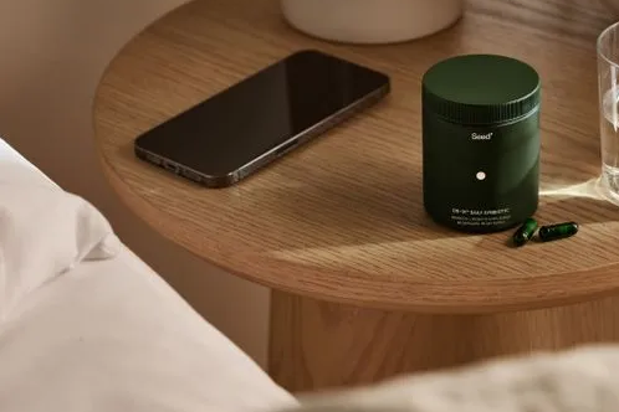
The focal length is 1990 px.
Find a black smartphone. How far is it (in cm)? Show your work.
Position in the image: (261, 117)
Edges: (149, 161), (378, 72)
Size in the image = sqrt((378 - 149)**2 + (161 - 72)**2) = 246 px
Actual size ~ 14.1 cm
Distance from the camera = focal length * actual size / size in the image = 1990 * 14.1 / 246 = 114.1 cm
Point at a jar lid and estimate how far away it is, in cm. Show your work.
Position in the image: (481, 89)
Edges: (421, 89), (540, 88)
Size in the image = sqrt((540 - 421)**2 + (89 - 88)**2) = 119 px
Actual size ~ 6.1 cm
Distance from the camera = focal length * actual size / size in the image = 1990 * 6.1 / 119 = 102.0 cm
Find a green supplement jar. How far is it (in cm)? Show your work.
Position in the image: (481, 142)
Edges: (480, 232), (481, 55)
Size in the image = sqrt((481 - 480)**2 + (232 - 55)**2) = 177 px
Actual size ~ 9.2 cm
Distance from the camera = focal length * actual size / size in the image = 1990 * 9.2 / 177 = 103.4 cm
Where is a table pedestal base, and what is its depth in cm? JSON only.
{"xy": [425, 338], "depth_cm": 119.6}
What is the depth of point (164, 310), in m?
1.01
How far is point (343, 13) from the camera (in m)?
1.22
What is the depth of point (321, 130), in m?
1.14
